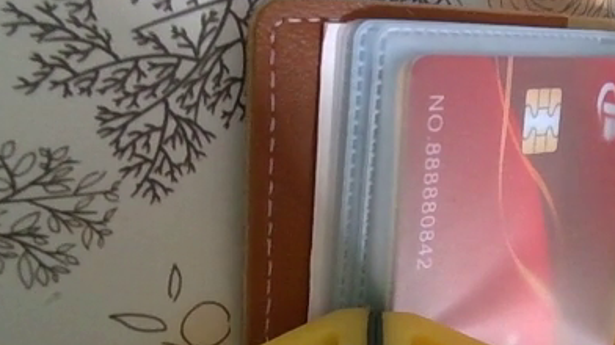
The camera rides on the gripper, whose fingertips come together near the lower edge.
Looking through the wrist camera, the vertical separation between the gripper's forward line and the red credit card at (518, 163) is 0.02m up.
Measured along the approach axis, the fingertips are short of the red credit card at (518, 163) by 0.02m.
